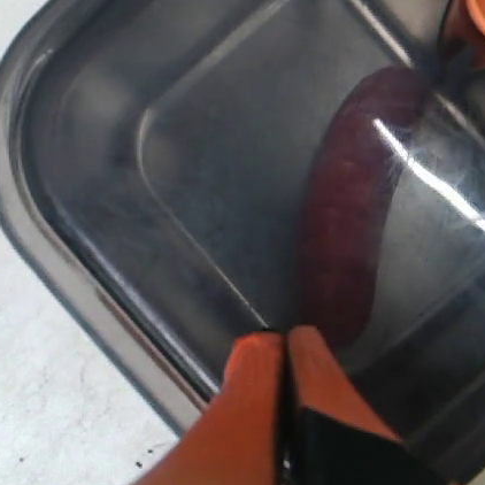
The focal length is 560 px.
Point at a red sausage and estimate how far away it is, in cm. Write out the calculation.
Position in the image: (355, 202)
Opposite edges: (304, 190), (386, 213)
Apparent size = sqrt((386 - 304)^2 + (213 - 190)^2) = 85 px
Physical size ≈ 2.8 cm
Distance = focal length * physical size / apparent size = 560 * 2.8 / 85 = 18.4 cm
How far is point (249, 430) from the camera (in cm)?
7.9
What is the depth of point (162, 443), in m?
0.197
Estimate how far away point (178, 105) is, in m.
0.194
